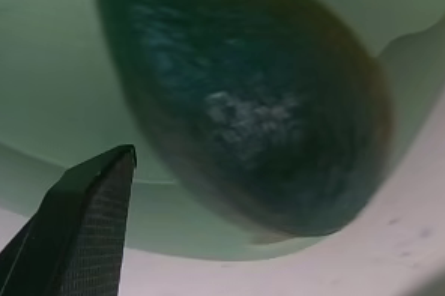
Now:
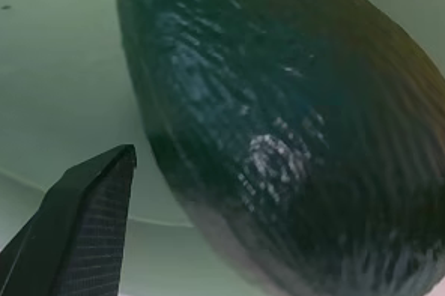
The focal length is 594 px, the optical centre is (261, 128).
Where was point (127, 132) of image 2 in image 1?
[109, 102]
